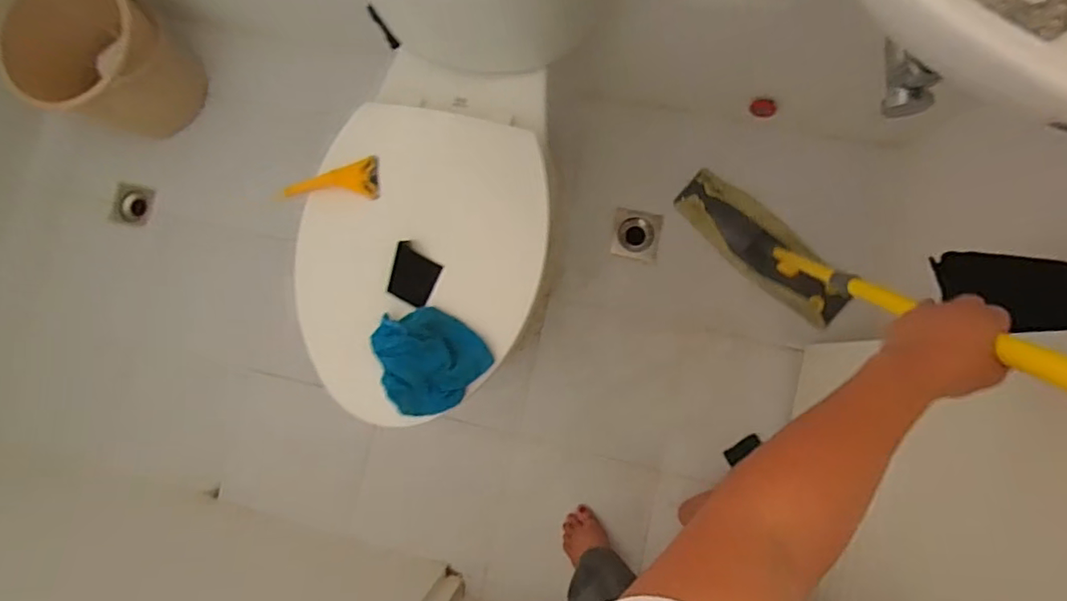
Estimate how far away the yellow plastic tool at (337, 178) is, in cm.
80.1
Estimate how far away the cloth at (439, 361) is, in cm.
76.4
